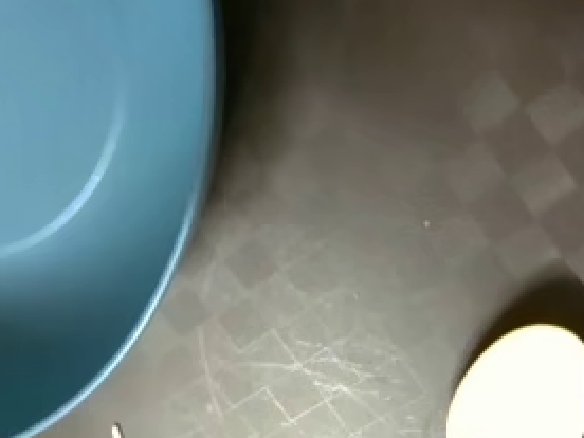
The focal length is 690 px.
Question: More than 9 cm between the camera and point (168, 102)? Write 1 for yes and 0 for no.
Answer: 1

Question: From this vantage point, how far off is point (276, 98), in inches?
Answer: ~7.0 in

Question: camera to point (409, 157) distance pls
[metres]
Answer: ~0.174 m

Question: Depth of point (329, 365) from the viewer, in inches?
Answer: ~7.5 in

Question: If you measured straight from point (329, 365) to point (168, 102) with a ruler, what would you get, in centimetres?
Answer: ~8.3 cm

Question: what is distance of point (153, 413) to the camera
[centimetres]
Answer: ~20.7 cm

